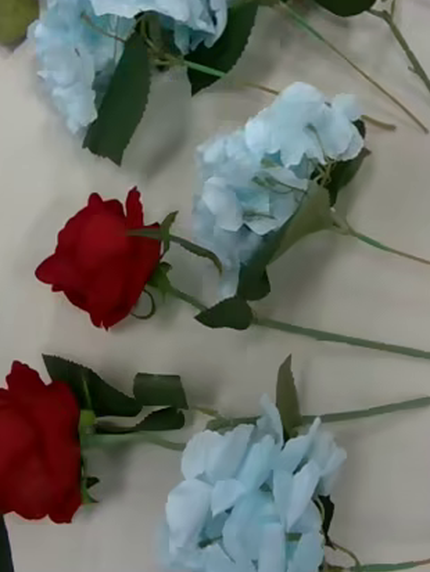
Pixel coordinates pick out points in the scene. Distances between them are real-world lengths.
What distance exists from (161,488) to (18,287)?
0.550ft

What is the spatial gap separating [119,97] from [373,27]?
29.8 centimetres

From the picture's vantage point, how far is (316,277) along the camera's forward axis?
0.420 metres

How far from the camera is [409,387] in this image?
0.397 meters

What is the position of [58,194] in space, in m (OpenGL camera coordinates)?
(-0.118, 0.070, -0.419)

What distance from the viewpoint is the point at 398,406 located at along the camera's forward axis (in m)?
0.388

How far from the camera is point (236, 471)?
11.24 inches

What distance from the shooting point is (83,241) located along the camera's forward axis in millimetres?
340

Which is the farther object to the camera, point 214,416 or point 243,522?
point 214,416

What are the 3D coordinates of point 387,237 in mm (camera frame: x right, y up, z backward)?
(143, 40, -442)

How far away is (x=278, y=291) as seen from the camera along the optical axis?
412 mm

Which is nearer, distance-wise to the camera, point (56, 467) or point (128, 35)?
point (56, 467)

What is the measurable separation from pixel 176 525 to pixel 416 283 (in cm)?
26.8

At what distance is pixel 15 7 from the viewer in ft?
1.556

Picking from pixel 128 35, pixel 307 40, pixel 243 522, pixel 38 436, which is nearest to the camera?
pixel 243 522

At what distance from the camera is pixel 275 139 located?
1.235ft

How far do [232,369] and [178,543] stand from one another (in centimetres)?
13.7

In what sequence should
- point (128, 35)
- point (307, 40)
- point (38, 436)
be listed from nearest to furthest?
1. point (38, 436)
2. point (128, 35)
3. point (307, 40)

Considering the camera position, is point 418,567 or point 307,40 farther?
point 307,40

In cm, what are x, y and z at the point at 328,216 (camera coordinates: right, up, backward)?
(8.2, 5.0, -38.8)

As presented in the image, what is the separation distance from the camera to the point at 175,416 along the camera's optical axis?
0.352m

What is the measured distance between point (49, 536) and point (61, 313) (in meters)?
0.140

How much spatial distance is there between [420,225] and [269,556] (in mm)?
313
